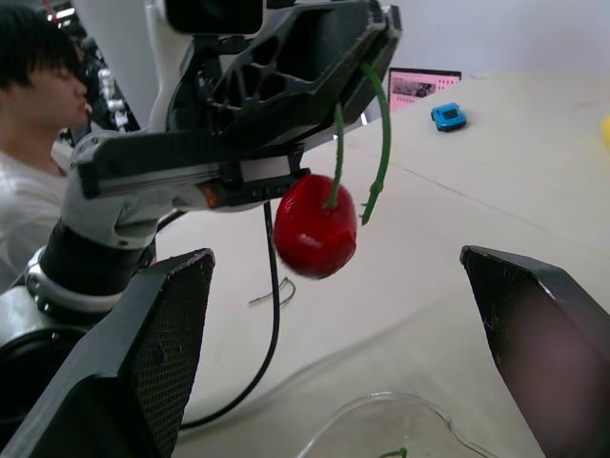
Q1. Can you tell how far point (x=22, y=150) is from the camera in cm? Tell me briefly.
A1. I'd say 79.8 cm.

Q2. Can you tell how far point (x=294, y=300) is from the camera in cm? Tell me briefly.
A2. I'd say 38.1 cm.

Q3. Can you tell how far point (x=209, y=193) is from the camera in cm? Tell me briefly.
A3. I'd say 13.5 cm.

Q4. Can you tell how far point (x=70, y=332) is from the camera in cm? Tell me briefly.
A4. I'd say 23.8 cm.

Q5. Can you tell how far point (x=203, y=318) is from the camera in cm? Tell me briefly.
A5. I'd say 9.1 cm.

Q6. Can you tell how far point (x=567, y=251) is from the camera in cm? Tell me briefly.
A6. I'd say 31.7 cm.

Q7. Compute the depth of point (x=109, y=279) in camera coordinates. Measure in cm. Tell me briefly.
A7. It's 24.2 cm away.

